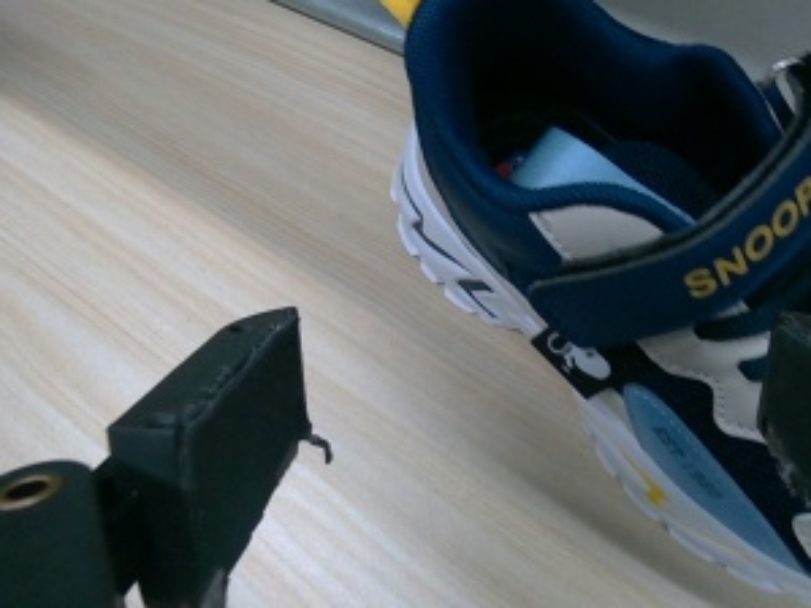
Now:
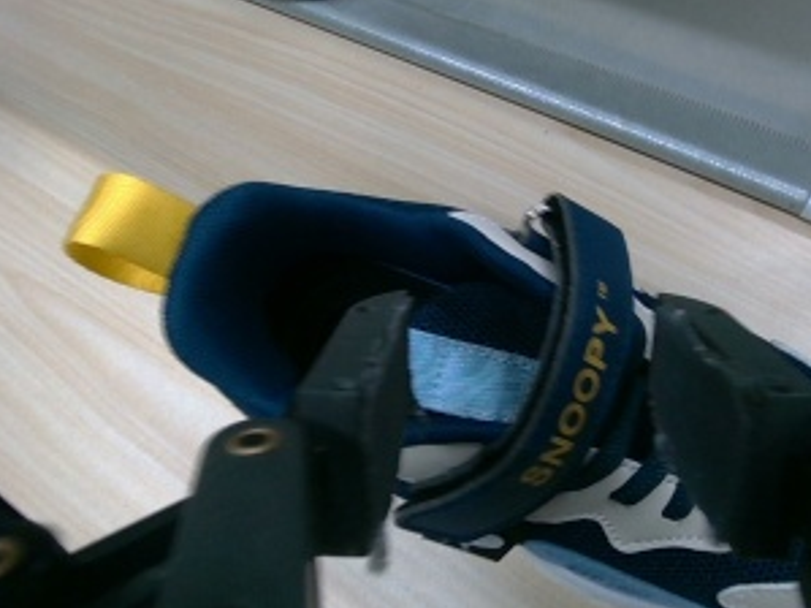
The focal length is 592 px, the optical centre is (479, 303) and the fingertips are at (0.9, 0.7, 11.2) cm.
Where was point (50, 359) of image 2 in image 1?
out of view
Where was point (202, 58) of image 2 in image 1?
[169, 31]
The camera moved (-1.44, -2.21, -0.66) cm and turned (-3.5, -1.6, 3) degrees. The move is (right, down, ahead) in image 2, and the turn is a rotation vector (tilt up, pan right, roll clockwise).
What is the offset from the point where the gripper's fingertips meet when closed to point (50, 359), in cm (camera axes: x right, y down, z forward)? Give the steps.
Same point in image 1: out of view, so can't triangulate
Depth: about 24.6 cm
Right of the camera: about -18.0 cm
Down from the camera: about 2.4 cm
From the fingertips = (right, down, depth) - fingertips = (-18.0, 2.4, 24.6) - (0.9, 0.7, 11.2) = (-18.9, 1.7, 13.4) cm
Is that point where the fingertips would close? no
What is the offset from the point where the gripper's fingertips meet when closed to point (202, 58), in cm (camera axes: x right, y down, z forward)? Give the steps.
Same point in image 1: (169, 31)
Lens distortion: small
Without the rotation = (169, 31) rotated by (3.5, 1.6, -3) degrees = (166, 7)
Shift in y = 7 - 58 = -51 px
Pixels from centre = 7 - 303 = -296 px
Depth = (focal length * move down - pixels from centre * move ahead) / shift = (592 * (-2.21) - (-296) * (-0.66)) / (-51) = (-1308.32 - 195.36) / (-51) = -1503.68 / (-51) = 29.5 cm
Right of the camera: about -13.9 cm
Down from the camera: about -12.3 cm
From the fingertips = (right, down, depth) - fingertips = (-13.9, -12.3, 29.5) - (0.9, 0.7, 11.2) = (-14.8, -13.0, 18.3) cm
Is that point where the fingertips would close? no
